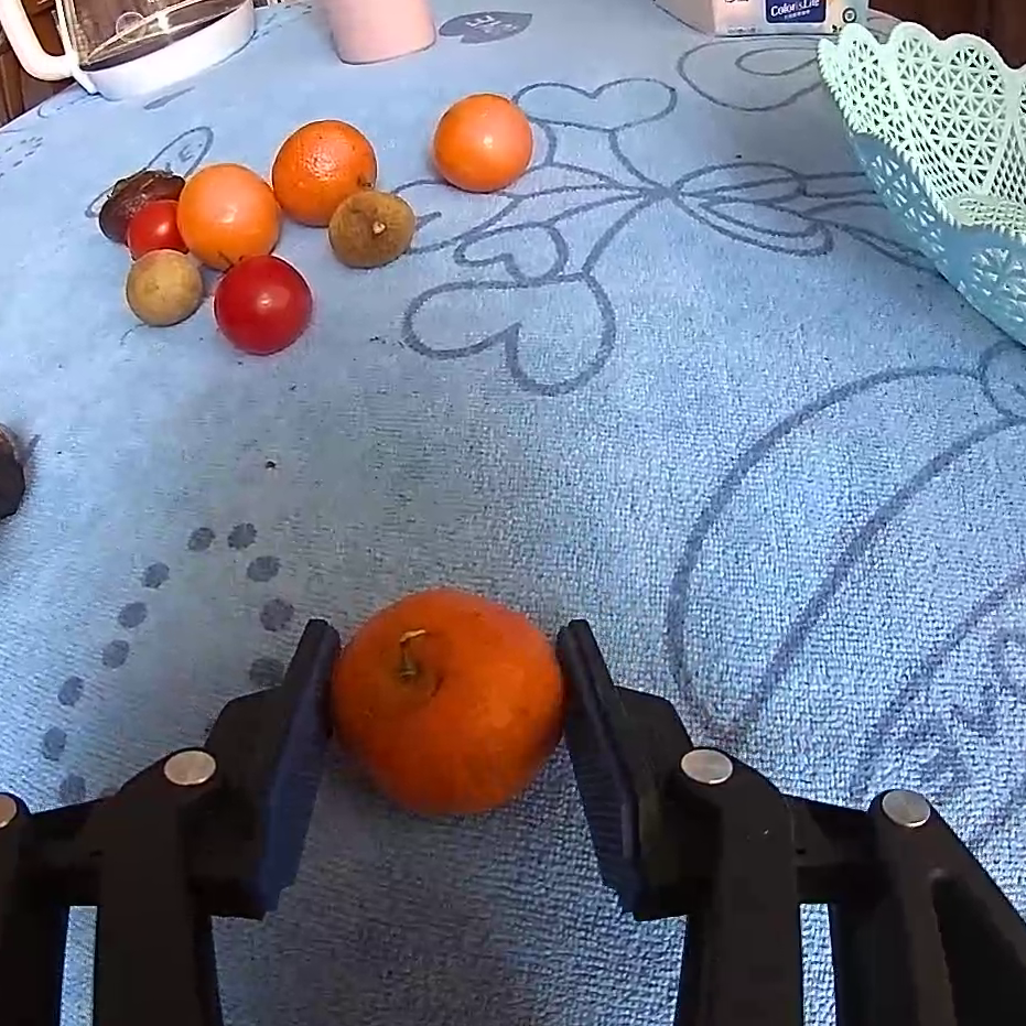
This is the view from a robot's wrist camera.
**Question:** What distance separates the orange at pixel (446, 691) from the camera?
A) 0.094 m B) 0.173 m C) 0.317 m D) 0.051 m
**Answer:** A

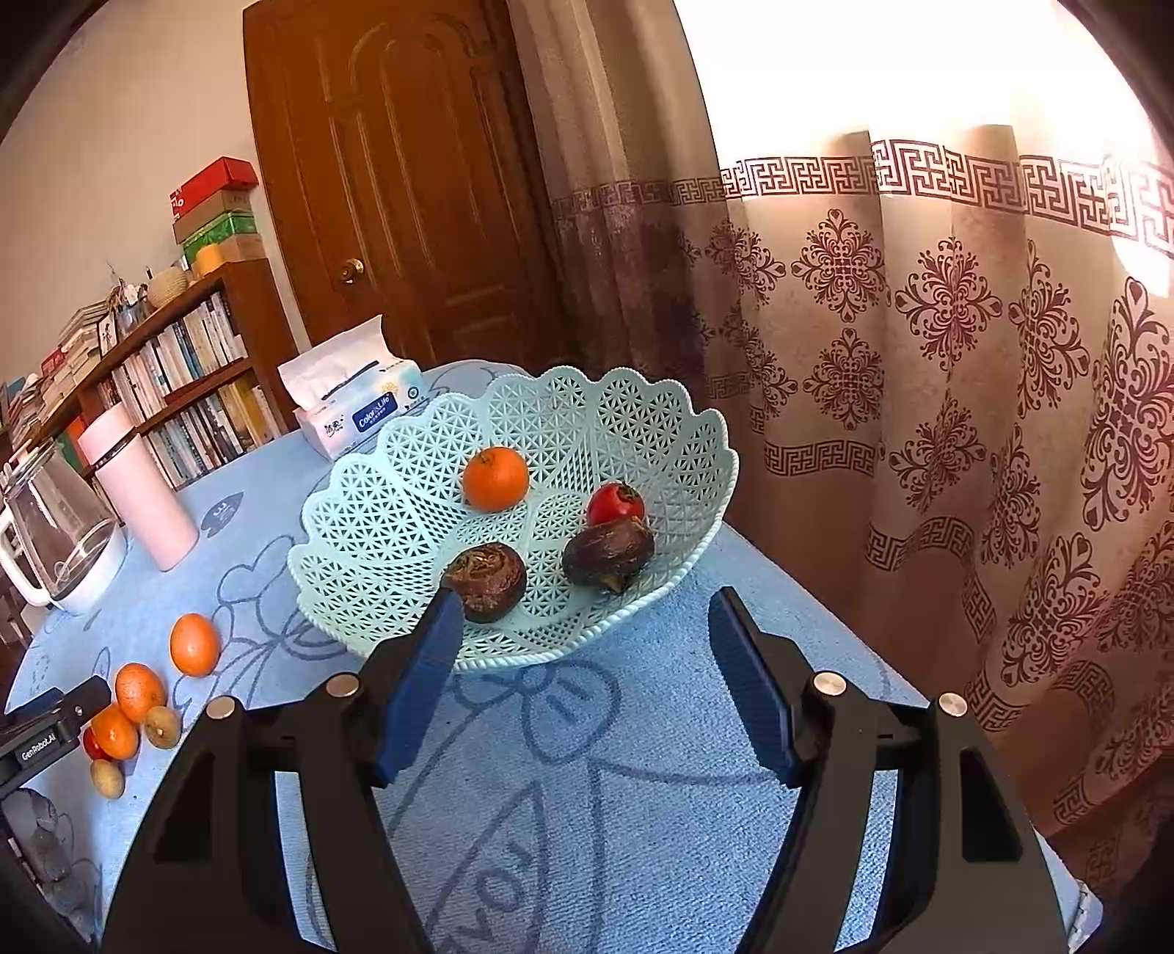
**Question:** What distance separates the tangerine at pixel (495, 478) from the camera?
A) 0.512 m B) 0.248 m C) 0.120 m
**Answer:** B

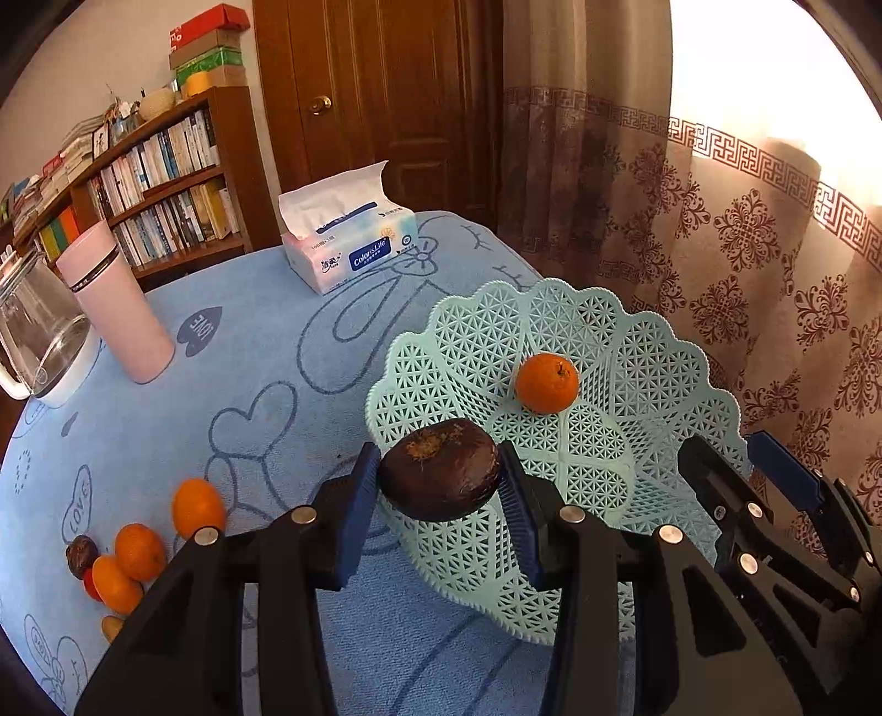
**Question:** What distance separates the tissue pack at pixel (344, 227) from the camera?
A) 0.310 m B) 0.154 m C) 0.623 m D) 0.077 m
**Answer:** A

